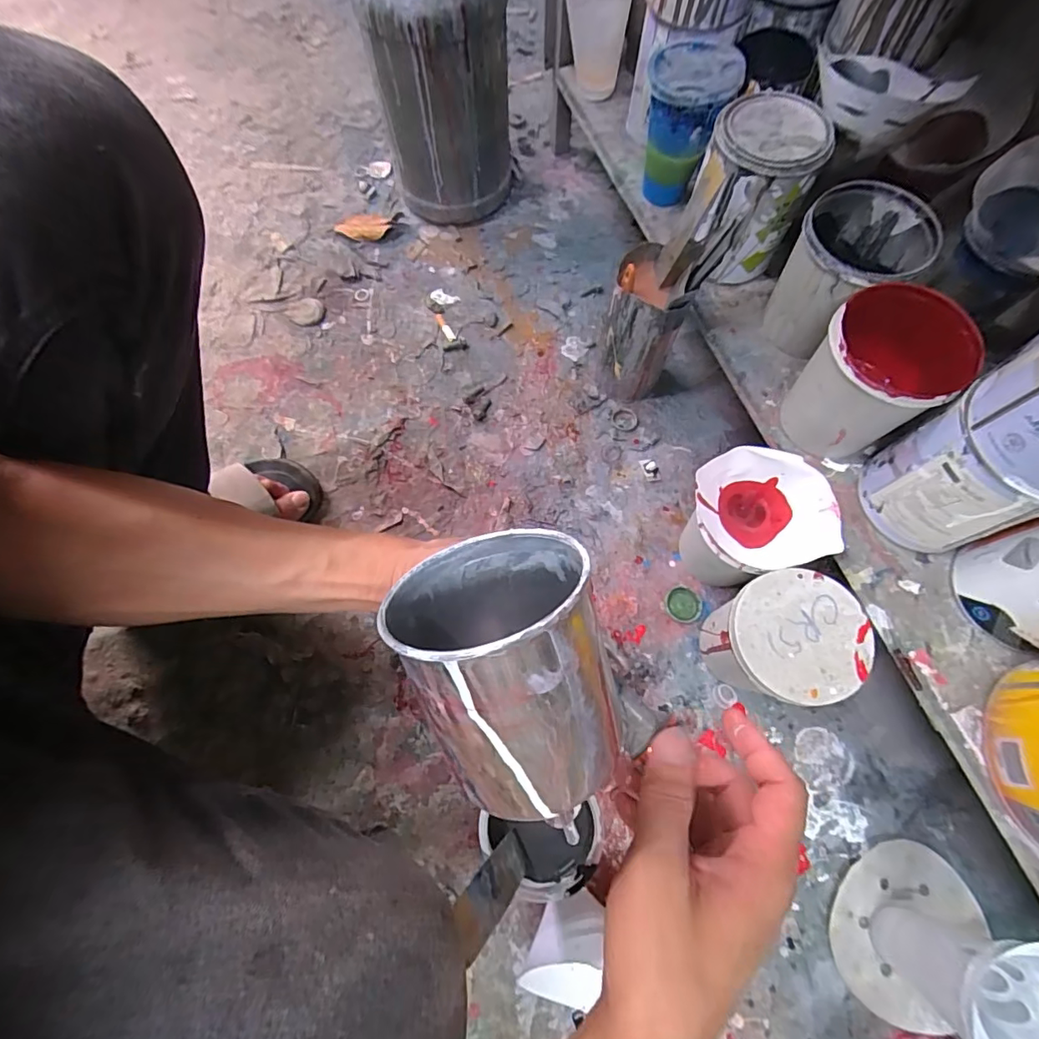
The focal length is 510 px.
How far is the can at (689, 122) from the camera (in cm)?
55.9
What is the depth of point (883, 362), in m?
0.41
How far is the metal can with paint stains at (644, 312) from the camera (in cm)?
59.9
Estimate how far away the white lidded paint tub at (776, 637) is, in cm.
49.6
